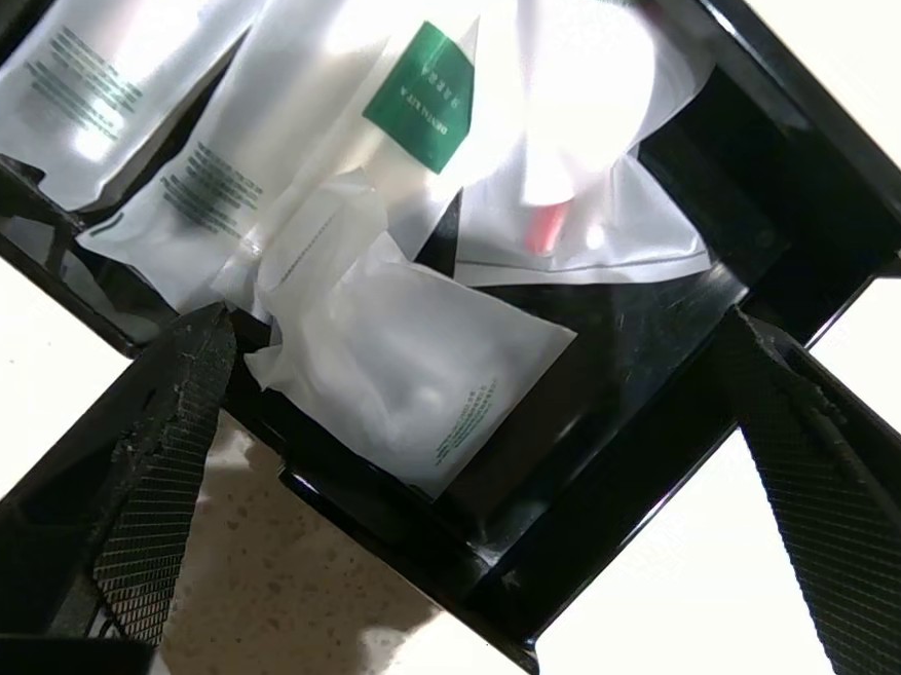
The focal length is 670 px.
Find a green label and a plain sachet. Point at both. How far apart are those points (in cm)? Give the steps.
Green label: pixel (422, 95), depth: about 17.3 cm
Plain sachet: pixel (401, 377), depth: about 17.7 cm
Gap across the image: about 7.4 cm
Depth gap = 17.7 - 17.3 = 0.4 cm
Distance = sqrt(gap across the image^2 + depth gap^2) = sqrt(7.4^2 + 0.4^2) = 7.4 cm
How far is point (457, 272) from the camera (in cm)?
19.2
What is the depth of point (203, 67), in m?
0.176
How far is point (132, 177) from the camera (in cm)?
18.0
